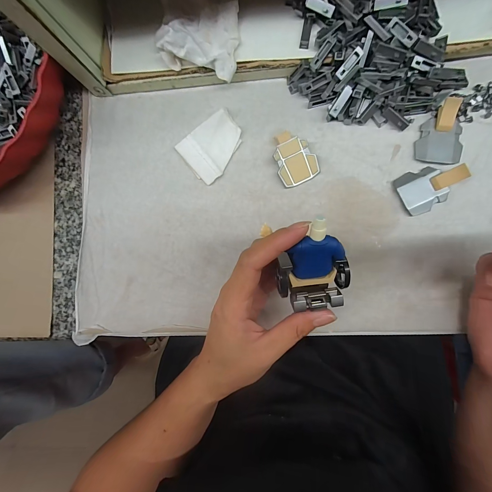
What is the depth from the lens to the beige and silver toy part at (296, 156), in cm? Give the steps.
Edges: (282, 132), (304, 182)
Real size across the view ≈ 4.7 cm
Size in the image = sqrt((304 - 282)^2 + (182 - 132)^2) = 55 px
Focal length ≈ 250 px
Depth = focal length * real size / size in the image = 250 * 4.7 / 55 = 21.4 cm
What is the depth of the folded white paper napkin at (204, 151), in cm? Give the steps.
Edges: (189, 166), (239, 127)
Real size across the view ≈ 5.8 cm
Size in the image = sqrt((239 - 189)^2 + (166 - 127)^2) = 63 px
Depth = focal length * real size / size in the image = 250 * 5.8 / 63 = 23.0 cm
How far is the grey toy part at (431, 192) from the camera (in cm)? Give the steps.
Edges: (400, 200), (466, 166)
Real size across the view ≈ 6.0 cm
Size in the image = sqrt((466 - 400)^2 + (200 - 166)^2) = 74 px
Depth = focal length * real size / size in the image = 250 * 6.0 / 74 = 20.3 cm
